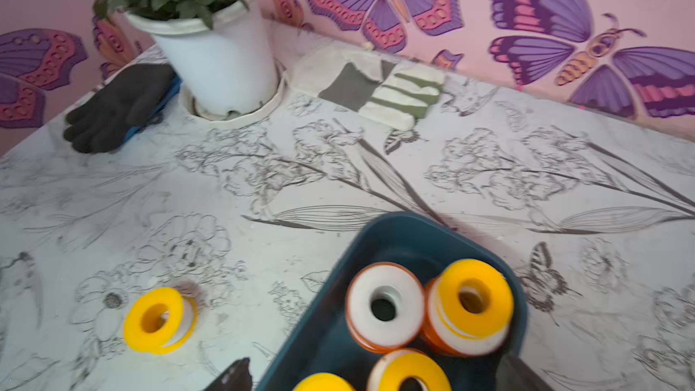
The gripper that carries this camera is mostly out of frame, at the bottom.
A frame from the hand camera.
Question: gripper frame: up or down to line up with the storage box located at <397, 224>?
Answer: Down

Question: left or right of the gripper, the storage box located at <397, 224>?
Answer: Right

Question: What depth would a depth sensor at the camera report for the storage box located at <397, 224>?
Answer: 11.6 inches

